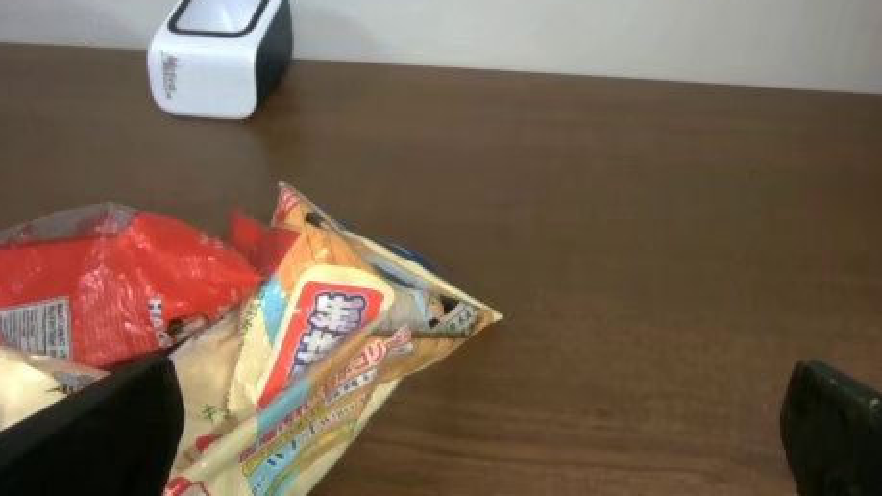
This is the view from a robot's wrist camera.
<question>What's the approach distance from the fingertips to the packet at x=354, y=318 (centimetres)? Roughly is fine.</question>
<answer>About 13 cm.</answer>
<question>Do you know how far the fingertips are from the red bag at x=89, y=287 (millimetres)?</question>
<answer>About 234 mm.</answer>
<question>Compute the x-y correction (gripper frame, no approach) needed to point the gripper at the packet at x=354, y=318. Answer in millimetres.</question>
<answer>Left by 50 mm, down by 88 mm.</answer>
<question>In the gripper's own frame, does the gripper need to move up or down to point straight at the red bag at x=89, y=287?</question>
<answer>Down.</answer>
